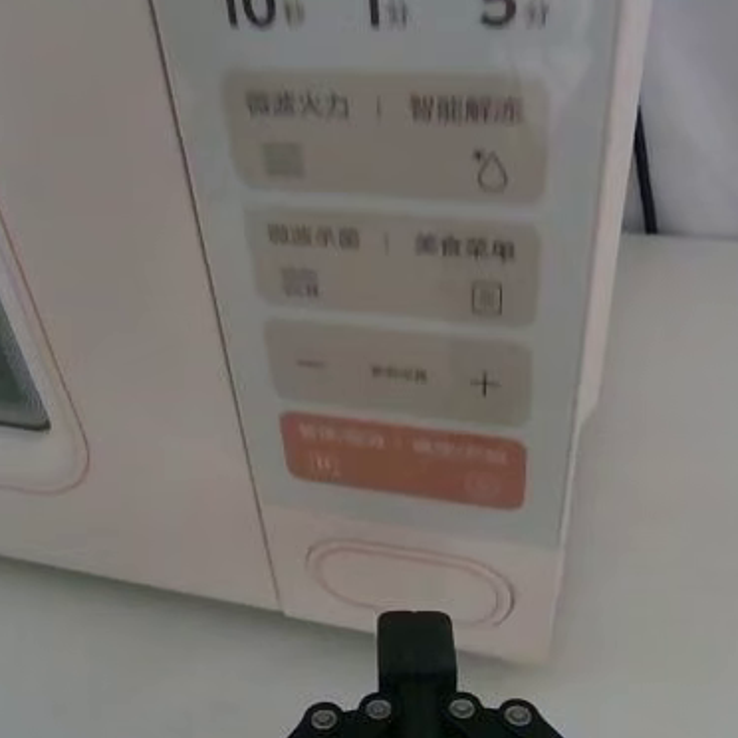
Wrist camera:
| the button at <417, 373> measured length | 0.057 metres |
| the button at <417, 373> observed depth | 0.167 metres |
